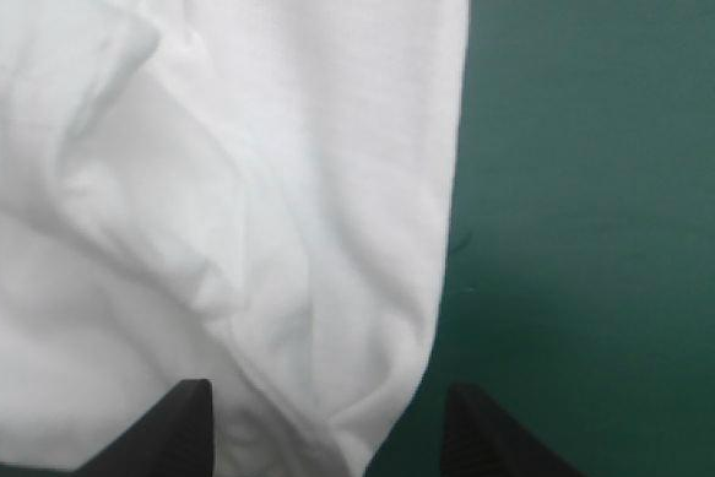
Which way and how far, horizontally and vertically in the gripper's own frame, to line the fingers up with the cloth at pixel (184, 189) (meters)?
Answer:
Left 0.031m, then up 0.042m.
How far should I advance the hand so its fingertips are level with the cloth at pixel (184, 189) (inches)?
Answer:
1.1in.
